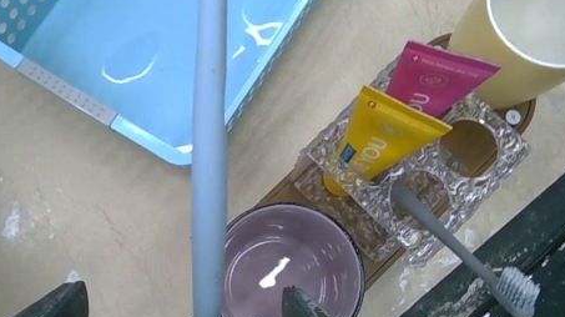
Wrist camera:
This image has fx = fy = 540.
(1) Which way should I jog the tool to line it up with the yellow tube at (392, 129), left or right?
Solution: right
(2) Is the tool tip left of the perforated blue plastic basket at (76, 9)?
Solution: nope
(3) How distant is the pink tube at (435, 75) from the gripper fingertips?
Solution: 20.0 centimetres
(4) How much farther forward along the gripper's pointing direction is the yellow tube at (392, 129) than the fingertips?
Solution: 13.3 centimetres
(5) How far forward must the end effector still travel before its fingertips come level with the perforated blue plastic basket?
Solution: 35.7 centimetres
